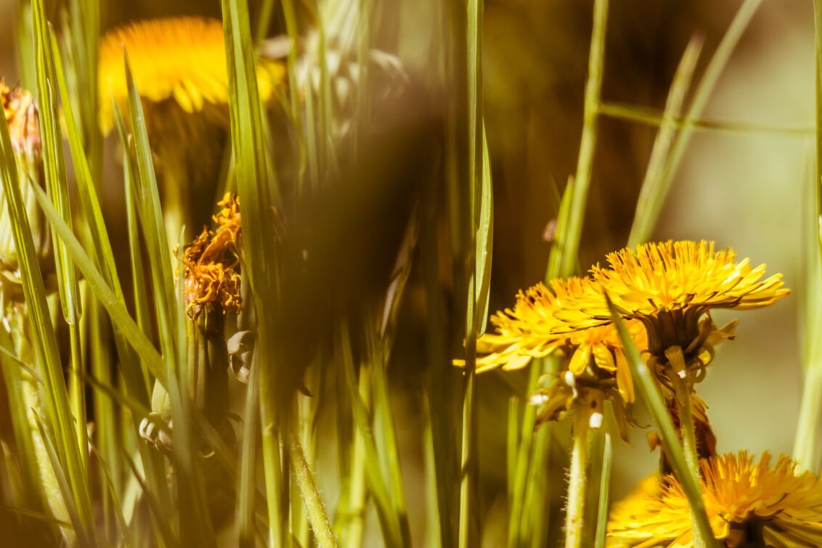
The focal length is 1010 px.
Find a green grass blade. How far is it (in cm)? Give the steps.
Location: (102, 290)
Opposite edges: (38, 188), (163, 378)
Span in the image = √((163 - 38)² + (378 - 188)²) = 227 px
True span ≈ 3.6 cm
Distance = focal length · true span / span in the image = 1010 · 3.6 / 227 = 16.0 cm
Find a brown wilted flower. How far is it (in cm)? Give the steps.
Location: (214, 265)
Opposite edges: (195, 318), (230, 194)
Span in the image = √((230 - 195)² + (318 - 194)²) = 129 px
True span ≈ 2.1 cm
Distance = focal length · true span / span in the image = 1010 · 2.1 / 129 = 16.4 cm
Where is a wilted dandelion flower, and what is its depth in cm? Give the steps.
Location: (1, 232)
Opposite edges: (3, 325), (27, 91)
Span in the image = √((27 - 3)² + (325 - 91)²) = 235 px
True span ≈ 4.4 cm
Distance = focal length · true span / span in the image = 1010 · 4.4 / 235 = 18.9 cm
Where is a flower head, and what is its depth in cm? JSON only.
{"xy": [735, 517], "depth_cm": 15.5}
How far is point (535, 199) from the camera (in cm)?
23.3
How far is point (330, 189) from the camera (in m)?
0.176
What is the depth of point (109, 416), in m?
0.196
